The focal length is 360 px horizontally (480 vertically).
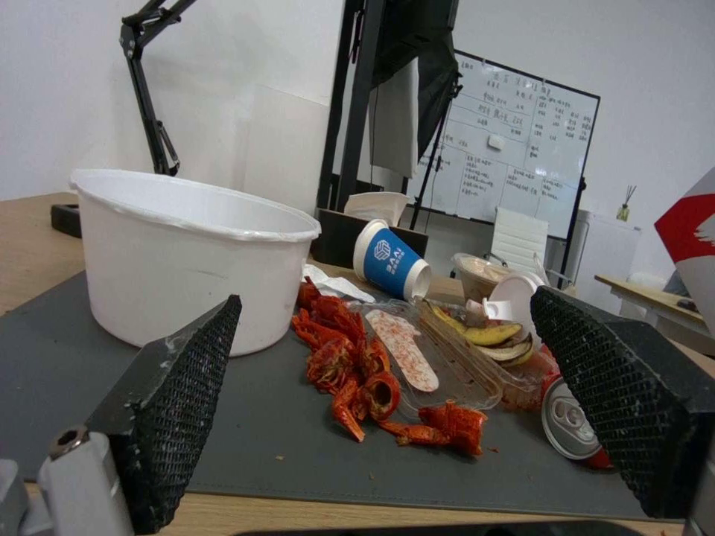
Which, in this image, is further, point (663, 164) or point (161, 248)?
point (663, 164)

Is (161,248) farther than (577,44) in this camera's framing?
No

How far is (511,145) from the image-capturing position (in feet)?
8.627

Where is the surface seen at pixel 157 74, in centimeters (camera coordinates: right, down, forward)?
(-37.6, -28.4, 67.8)

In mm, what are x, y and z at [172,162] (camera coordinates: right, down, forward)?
(-317, -143, 619)

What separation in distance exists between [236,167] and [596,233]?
3.012 meters

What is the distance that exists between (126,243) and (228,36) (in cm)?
53.4

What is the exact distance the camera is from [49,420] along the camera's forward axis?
205 millimetres

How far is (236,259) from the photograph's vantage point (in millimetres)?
269

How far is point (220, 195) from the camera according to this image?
441 mm

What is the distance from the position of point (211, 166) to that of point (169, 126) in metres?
0.094

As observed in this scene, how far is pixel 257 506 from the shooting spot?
0.618ft

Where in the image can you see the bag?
(693, 222)

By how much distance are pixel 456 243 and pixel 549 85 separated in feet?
3.608

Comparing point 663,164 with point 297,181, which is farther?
point 663,164

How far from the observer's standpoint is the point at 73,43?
636mm

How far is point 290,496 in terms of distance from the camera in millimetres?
197

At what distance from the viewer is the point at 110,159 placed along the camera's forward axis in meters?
0.700
